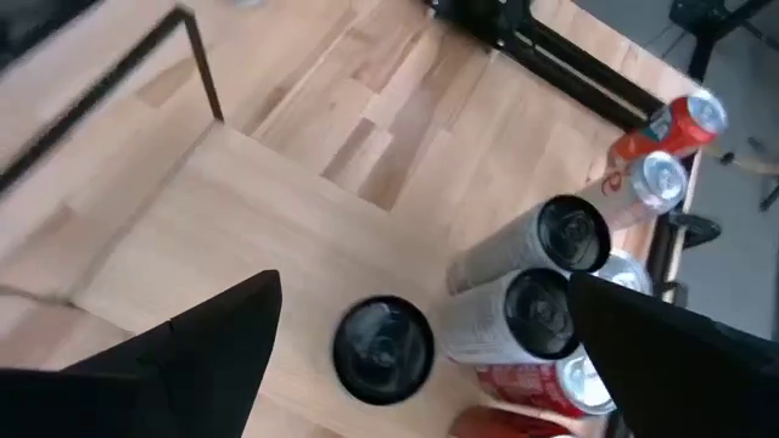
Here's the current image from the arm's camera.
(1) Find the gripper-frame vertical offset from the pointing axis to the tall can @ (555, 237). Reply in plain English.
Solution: The up/down move of the end effector in its own frame that lines it up with the tall can @ (555, 237) is 0.044 m down.
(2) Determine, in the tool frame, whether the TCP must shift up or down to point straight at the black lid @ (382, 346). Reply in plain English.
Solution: For pointing at the black lid @ (382, 346), the required vertical shift in the end effector's frame is down.
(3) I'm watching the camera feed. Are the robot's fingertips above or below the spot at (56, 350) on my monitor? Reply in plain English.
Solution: In the picture, the robot's fingertips are above the spot at (56, 350).
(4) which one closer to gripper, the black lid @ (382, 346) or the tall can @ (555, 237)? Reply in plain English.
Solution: It's the tall can that's closer.
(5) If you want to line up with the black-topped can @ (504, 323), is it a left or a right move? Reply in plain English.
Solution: Confirmed: right.
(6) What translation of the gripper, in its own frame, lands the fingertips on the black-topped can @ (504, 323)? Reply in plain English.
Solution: Go 0.050 m to the right, 0.078 m down and 0.094 m forward.
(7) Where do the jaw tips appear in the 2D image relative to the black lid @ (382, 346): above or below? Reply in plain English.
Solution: The jaw tips appear above the black lid @ (382, 346) in the 2D image.
